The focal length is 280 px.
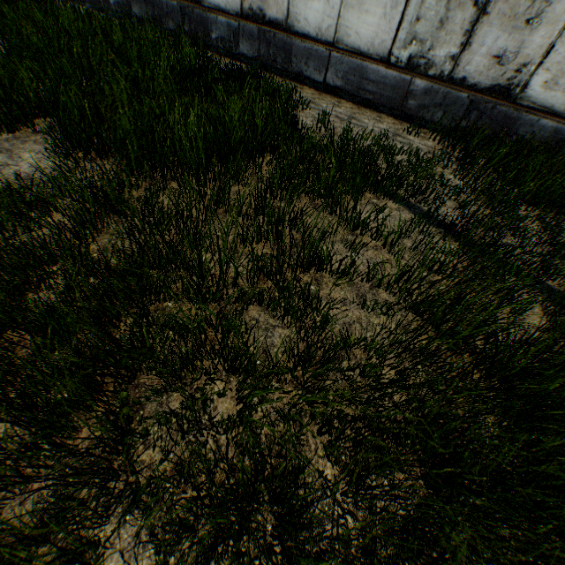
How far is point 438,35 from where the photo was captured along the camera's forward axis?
5.10 m

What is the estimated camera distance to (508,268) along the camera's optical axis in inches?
133

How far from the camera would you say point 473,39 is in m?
4.90

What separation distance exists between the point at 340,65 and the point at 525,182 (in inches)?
173

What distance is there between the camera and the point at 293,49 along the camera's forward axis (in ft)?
21.1

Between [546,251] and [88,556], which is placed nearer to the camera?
[88,556]

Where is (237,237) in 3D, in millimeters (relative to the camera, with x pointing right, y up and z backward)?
(-479, 488, -3033)

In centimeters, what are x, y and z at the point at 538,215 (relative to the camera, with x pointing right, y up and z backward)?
(391, 102, -432)

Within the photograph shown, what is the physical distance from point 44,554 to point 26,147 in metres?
4.66

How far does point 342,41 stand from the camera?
588 cm

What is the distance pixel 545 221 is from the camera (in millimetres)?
4148

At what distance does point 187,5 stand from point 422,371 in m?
9.63

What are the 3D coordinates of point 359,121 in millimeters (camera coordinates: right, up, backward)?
(1618, 3375, -5918)

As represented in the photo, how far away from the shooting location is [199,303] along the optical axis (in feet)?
7.09

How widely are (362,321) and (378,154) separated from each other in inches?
133

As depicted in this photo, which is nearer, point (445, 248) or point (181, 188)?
point (445, 248)

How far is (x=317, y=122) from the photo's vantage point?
511 cm

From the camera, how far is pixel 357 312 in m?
2.85

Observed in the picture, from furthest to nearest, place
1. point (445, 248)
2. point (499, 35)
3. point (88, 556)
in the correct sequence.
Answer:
point (499, 35) → point (445, 248) → point (88, 556)

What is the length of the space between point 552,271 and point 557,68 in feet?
12.6

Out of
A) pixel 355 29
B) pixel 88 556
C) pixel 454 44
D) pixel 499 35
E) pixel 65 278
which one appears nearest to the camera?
pixel 88 556

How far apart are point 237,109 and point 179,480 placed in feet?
13.6

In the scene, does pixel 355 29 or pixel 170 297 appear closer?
pixel 170 297
